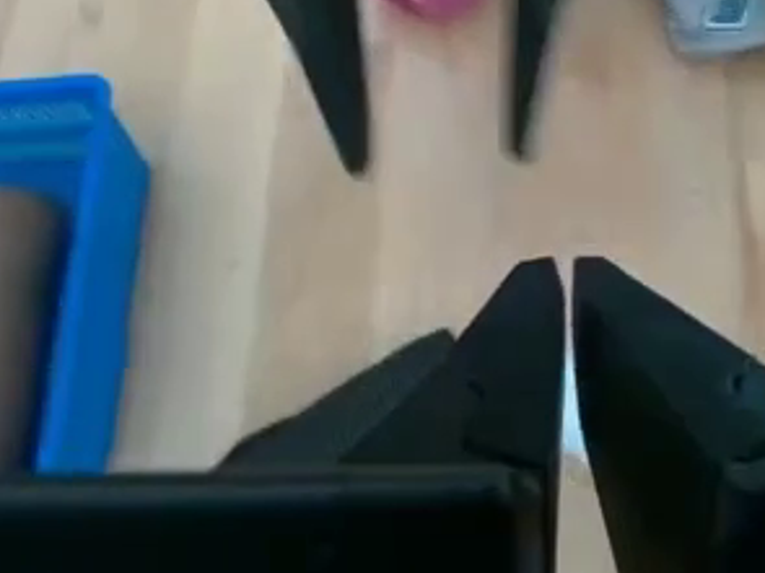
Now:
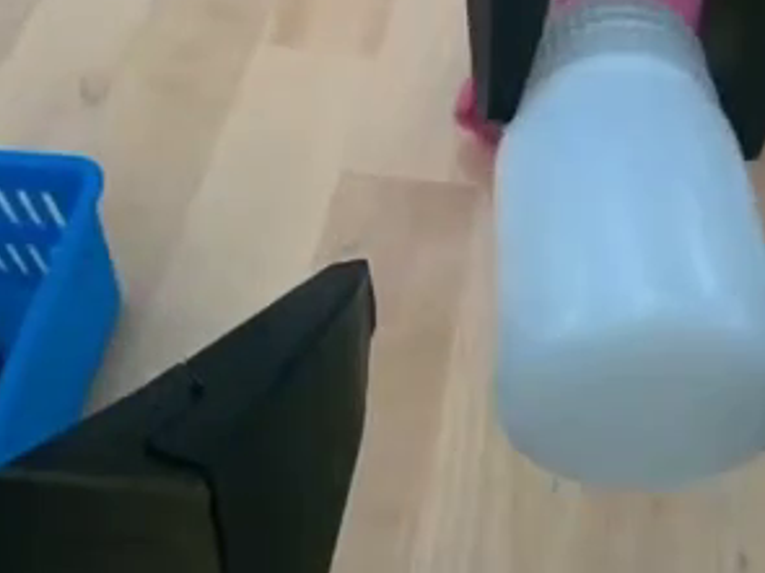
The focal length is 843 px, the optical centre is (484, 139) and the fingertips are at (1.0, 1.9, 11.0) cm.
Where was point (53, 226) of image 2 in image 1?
[85, 123]
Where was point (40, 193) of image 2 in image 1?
[70, 102]
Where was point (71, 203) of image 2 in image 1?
[93, 105]
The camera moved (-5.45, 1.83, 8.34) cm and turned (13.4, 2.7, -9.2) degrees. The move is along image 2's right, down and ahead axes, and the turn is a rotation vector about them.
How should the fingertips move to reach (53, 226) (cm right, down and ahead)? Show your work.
Match in image 1: (85, 123)
Lens distortion: small
With the camera's turn undone = (85, 123) rotated by (-13.4, -2.7, 9.2) degrees = (21, 254)
Disparity in x = 21 - 53 = -32 px
Pixels from centre = 21 - 484 = -463 px
Depth = (focal length * move right - pixels from centre * move ahead) / disparity = (843 * (-5.45) - (-463) * 8.34) / (-32) = (-4594.35 - (-3861.42)) / (-32) = -732.93 / (-32) = 22.9 cm
Right of the camera ≈ -11.9 cm
Down from the camera ≈ 2.4 cm
From the fingertips = (right, down, depth) - fingertips = (-11.9, 2.4, 22.9) - (1.0, 1.9, 11.0) = (-12.9, 0.5, 11.9) cm
If I closed now, would that point be between the fingertips? no
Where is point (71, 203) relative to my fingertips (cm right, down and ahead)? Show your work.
Match in image 1: (93, 105)
Lens distortion: small
With the camera's turn undone = (93, 105) rotated by (-13.4, -2.7, 9.2) degrees = (34, 237)
Disparity in x = 34 - 71 = -37 px
Pixels from centre = 34 - 484 = -450 px
Depth = (focal length * move right - pixels from centre * move ahead) / disparity = (843 * (-5.45) - (-450) * 8.34) / (-37) = (-4594.35 - (-3753)) / (-37) = -841.35 / (-37) = 22.7 cm
Right of the camera = (x - centre x) * depth / focal length = (71 - 484) * 22.7 / 843 = -11.1 cm
Down from the camera = (y - centre y) * depth / focal length = (203 - 139) * 22.7 / 843 = 1.7 cm
From the fingertips = (right, down, depth) - fingertips = (-11.1, 1.7, 22.7) - (1.0, 1.9, 11.0) = (-12.1, -0.2, 11.7) cm
If I closed now, would that point be between the fingertips? no
